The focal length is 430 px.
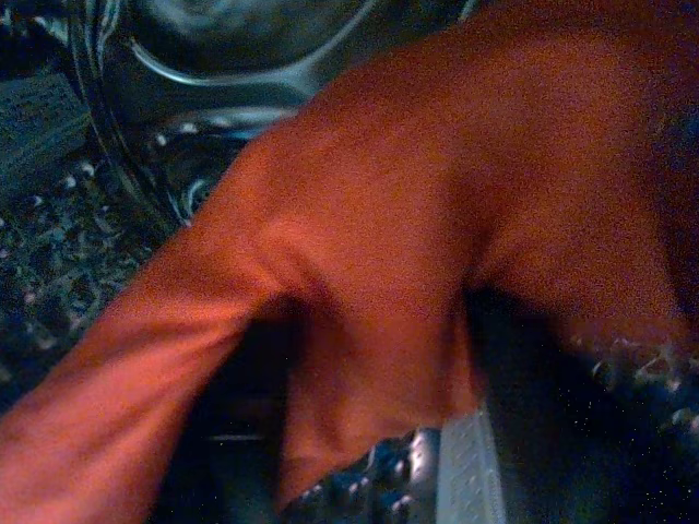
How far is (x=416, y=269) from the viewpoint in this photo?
0.091m

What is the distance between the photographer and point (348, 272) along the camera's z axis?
91mm

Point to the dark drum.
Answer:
(121, 130)

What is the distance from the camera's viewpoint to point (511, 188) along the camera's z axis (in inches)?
3.65

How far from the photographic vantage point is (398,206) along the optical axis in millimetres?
90

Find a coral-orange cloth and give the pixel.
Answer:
[437,195]
